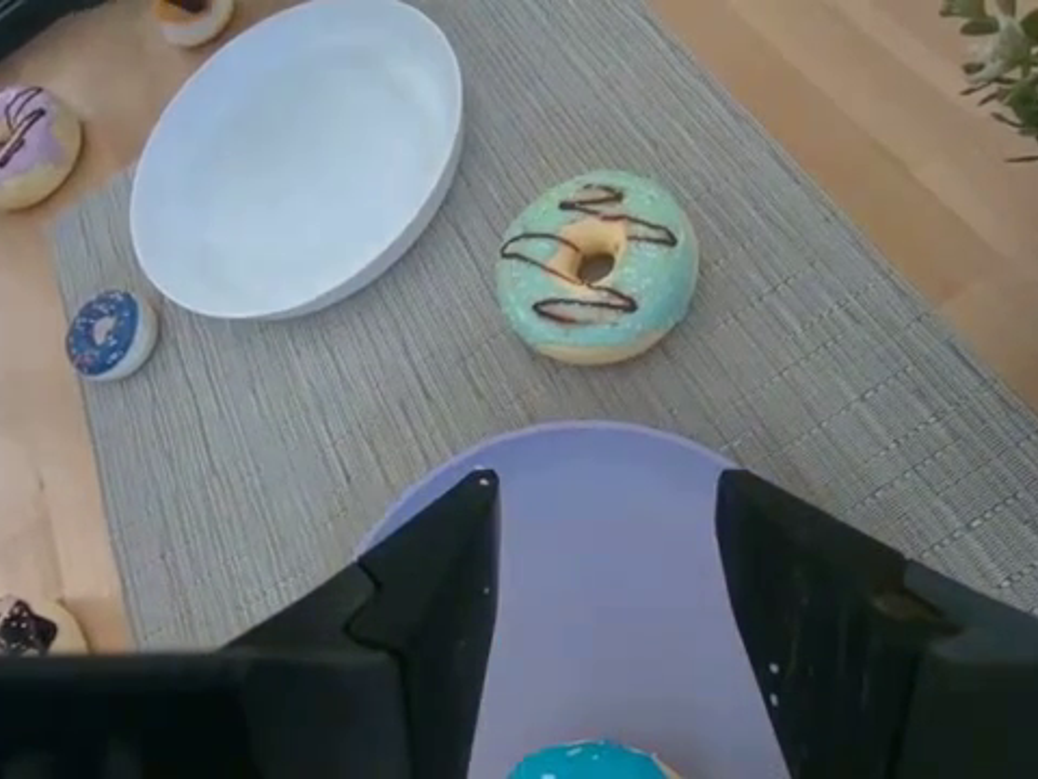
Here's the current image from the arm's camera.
Determine the physical width of the blue donut at <113, 325>. I need it in centimeters. Number only.

5.0

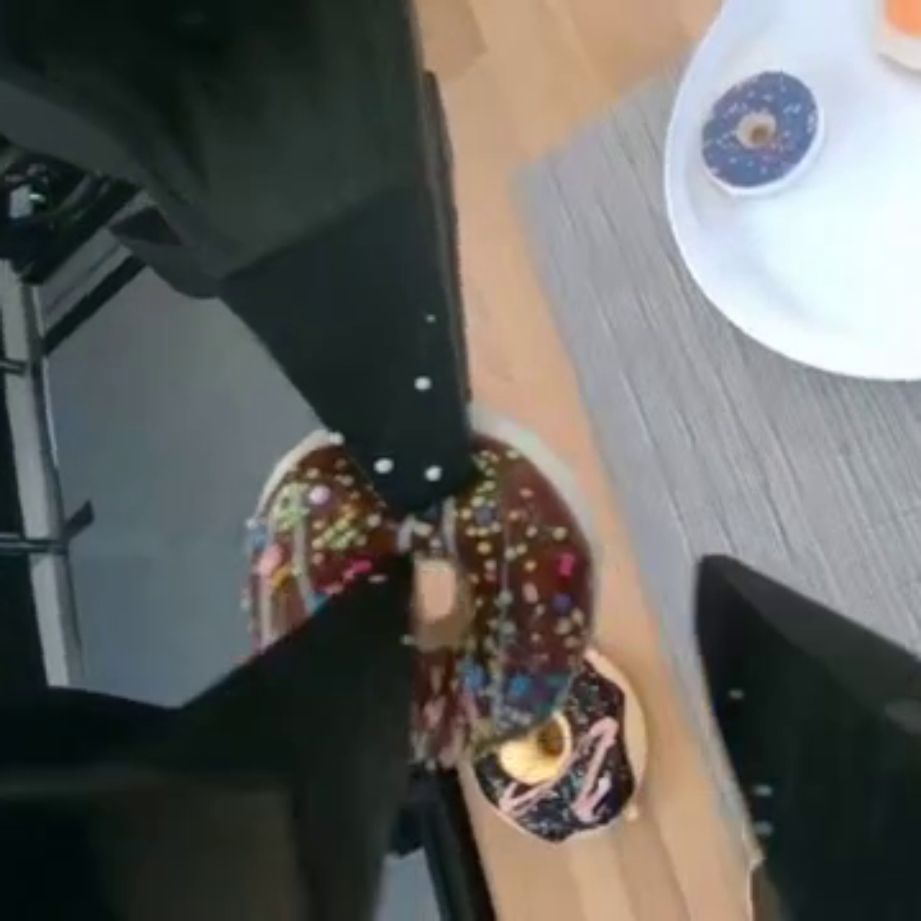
Determine the physical width of the purple mini donut at <761, 131>. I need it in centimeters. Number only.

4.7

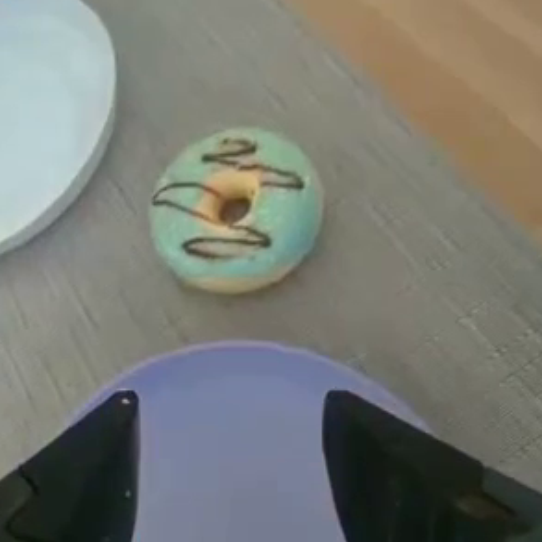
Determine the physical width of the donut at <235, 213>. I need it in centimeters. Number only.

8.2

